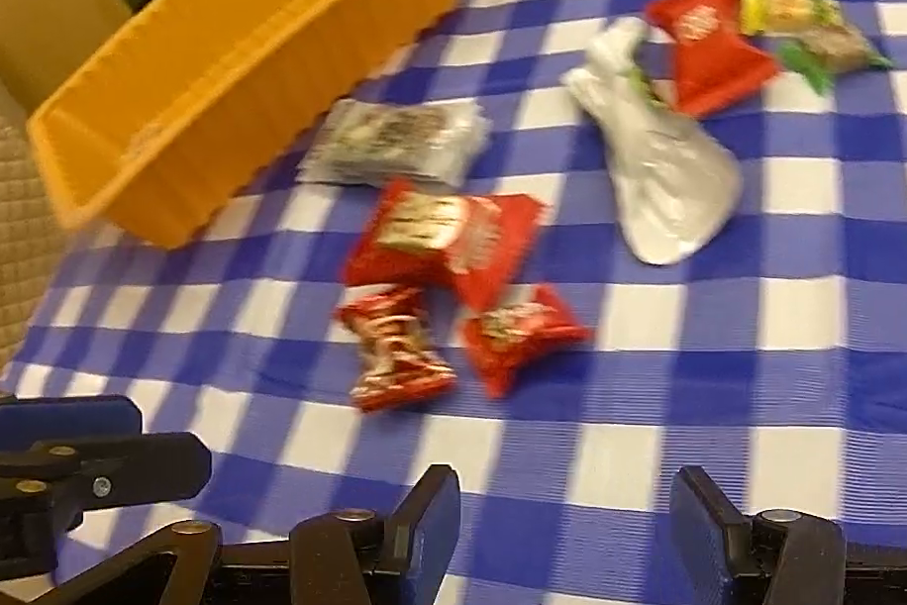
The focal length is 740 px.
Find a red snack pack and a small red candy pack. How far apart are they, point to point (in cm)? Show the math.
Red snack pack: pixel (503, 338), depth ≈ 24.3 cm
Small red candy pack: pixel (469, 244), depth ≈ 26.1 cm
Offset across the image ≈ 3.5 cm
Depth offset = 26.1 − 24.3 = 1.8 cm
Total distance = √(offset across the image² + depth offset²) = √(3.5² + 1.8²) = 3.9 cm
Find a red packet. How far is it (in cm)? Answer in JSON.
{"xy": [717, 69], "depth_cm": 28.7}
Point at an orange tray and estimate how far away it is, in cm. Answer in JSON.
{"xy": [260, 51], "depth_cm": 31.0}
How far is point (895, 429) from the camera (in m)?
0.202
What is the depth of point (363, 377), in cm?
25.1
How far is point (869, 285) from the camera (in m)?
0.231
